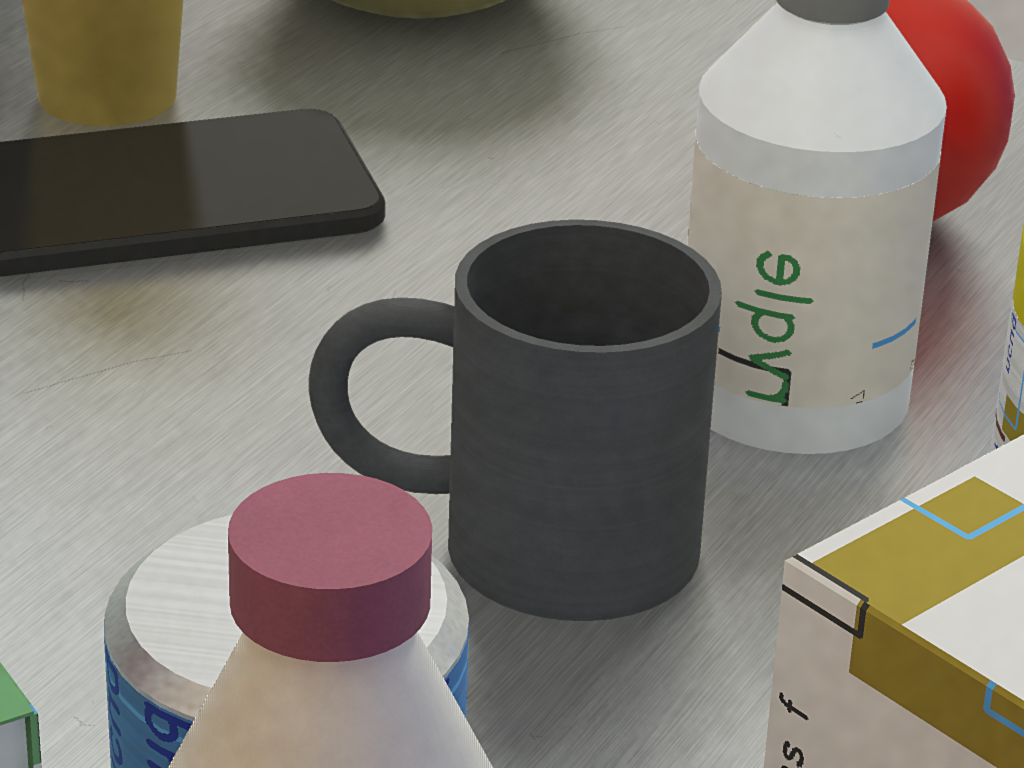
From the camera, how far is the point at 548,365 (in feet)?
2.230

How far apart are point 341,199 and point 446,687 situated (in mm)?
463

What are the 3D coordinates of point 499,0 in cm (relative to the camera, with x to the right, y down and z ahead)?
(-0.4, -13.6, 101.1)

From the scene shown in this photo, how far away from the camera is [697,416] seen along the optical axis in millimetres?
704

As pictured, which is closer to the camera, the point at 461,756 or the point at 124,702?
the point at 461,756

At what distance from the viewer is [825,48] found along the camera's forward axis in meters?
0.740

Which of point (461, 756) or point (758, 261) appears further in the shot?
point (758, 261)

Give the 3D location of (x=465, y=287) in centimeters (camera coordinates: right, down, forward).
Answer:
(-1.1, -2.4, 70.0)

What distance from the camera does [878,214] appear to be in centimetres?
75.1

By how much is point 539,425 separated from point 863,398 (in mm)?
129

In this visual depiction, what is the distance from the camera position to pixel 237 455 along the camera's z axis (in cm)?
77.7

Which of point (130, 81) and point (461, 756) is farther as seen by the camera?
point (130, 81)

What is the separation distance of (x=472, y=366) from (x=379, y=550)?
28.3 cm

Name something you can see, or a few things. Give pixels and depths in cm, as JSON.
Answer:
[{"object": "mug", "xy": [555, 422], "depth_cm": 68.7}]

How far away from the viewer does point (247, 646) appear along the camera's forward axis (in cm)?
42.4

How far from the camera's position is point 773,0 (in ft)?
3.433

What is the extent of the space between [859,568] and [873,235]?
0.308 m

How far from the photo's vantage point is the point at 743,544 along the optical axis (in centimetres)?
74.9
